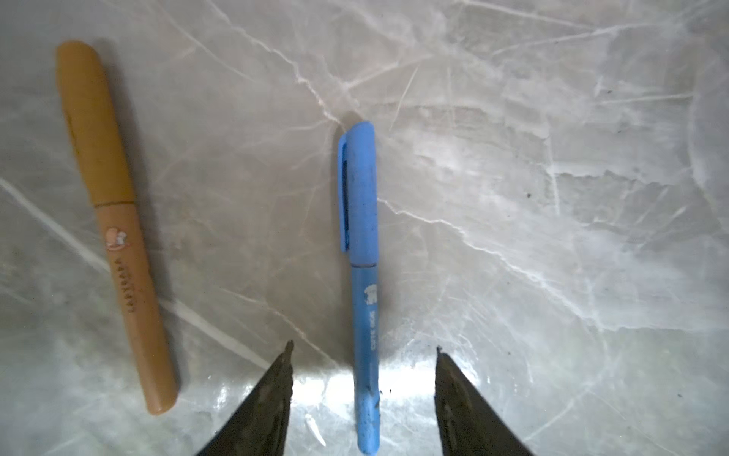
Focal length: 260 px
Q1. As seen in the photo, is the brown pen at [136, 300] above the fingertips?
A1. Yes.

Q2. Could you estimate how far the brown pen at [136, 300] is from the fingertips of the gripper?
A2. 9.2 centimetres.

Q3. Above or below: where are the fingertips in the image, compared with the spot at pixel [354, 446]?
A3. Above.

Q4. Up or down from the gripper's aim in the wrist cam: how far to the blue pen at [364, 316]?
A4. 0.4 centimetres up.

